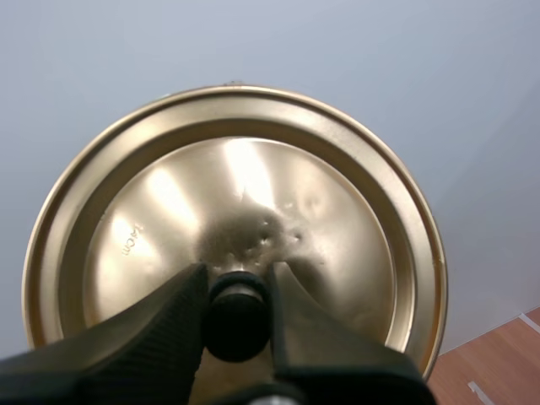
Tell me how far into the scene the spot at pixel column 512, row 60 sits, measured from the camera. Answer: approx. 36.3 centimetres
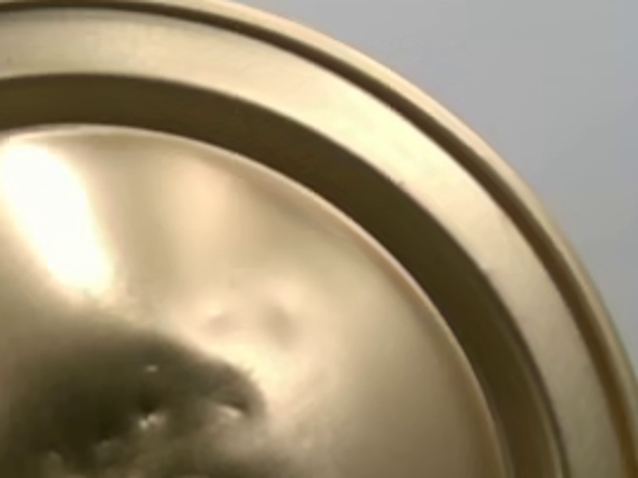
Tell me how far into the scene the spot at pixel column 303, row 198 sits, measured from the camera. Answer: approx. 16.0 centimetres
